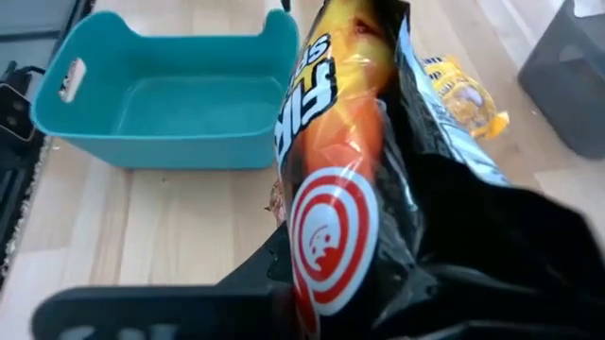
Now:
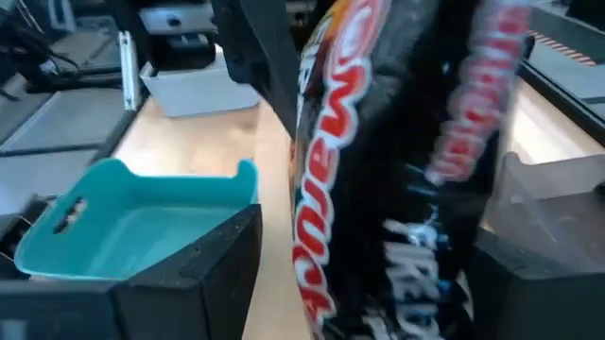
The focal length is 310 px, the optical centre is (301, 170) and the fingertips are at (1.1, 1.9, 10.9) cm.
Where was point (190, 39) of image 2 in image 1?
out of view
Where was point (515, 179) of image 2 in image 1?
[578, 30]
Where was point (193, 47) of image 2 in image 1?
out of view
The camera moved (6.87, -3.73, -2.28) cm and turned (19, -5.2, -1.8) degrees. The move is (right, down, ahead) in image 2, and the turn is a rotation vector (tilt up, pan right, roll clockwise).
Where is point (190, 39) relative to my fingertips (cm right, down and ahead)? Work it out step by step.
Same point in image 1: out of view, so can't triangulate
Estimated depth ≈ 16.3 cm
Right of the camera = (x − centre x) × depth / focal length = (190 − 301) × 16.3 / 310 = -5.8 cm
Down from the camera = (y − centre y) × depth / focal length = (39 − 170) × 16.3 / 310 = -6.9 cm
From the fingertips = (right, down, depth) − fingertips = (-5.8, -6.9, 16.3) − (1.1, 1.9, 10.9) = (-6.9, -8.8, 5.4) cm
Between the fingers? no
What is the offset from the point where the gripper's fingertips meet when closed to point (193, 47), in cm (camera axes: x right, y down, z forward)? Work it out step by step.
Same point in image 1: out of view, so can't triangulate
Estimated depth ≈ 16.4 cm
Right of the camera = (x − centre x) × depth / focal length = (193 − 301) × 16.4 / 310 = -5.7 cm
Down from the camera = (y − centre y) × depth / focal length = (47 − 170) × 16.4 / 310 = -6.5 cm
From the fingertips = (right, down, depth) − fingertips = (-5.7, -6.5, 16.4) − (1.1, 1.9, 10.9) = (-6.8, -8.4, 5.5) cm
Between the fingers? no
